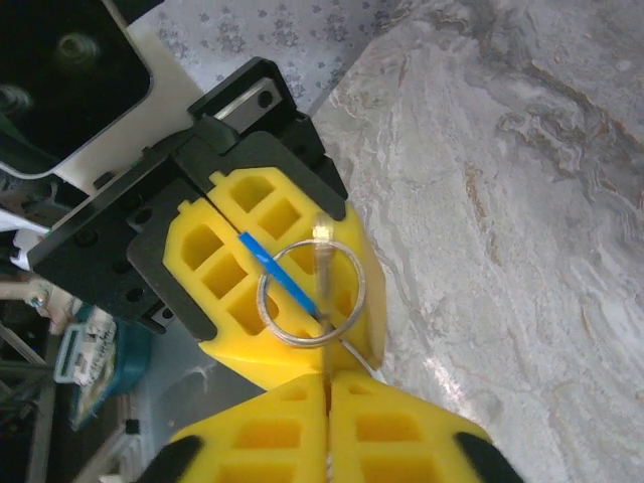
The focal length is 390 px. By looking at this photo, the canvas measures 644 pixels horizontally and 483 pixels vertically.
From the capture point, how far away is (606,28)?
0.366m

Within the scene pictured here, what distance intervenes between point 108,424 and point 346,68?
861 millimetres

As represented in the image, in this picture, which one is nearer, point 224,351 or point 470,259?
point 224,351

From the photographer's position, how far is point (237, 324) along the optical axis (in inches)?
3.71

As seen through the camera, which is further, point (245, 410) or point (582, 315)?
point (582, 315)

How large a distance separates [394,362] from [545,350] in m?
0.146

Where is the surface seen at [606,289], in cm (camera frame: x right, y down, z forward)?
(22.0, 3.7, 30.2)

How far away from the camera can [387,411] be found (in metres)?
0.071

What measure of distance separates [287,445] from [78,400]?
0.891 meters

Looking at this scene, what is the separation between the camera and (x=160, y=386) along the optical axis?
2.401 ft

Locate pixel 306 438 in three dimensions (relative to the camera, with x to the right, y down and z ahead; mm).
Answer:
(-3, 32, 63)

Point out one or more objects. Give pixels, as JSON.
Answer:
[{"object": "keyring", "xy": [292, 340]}]

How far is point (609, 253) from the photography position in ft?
1.013

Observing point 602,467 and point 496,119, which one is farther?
point 496,119

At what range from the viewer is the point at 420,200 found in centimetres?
45.4

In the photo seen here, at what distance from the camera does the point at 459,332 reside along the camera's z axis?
37.3 cm

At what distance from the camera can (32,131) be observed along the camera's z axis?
8.9 cm

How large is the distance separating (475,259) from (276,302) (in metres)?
0.332
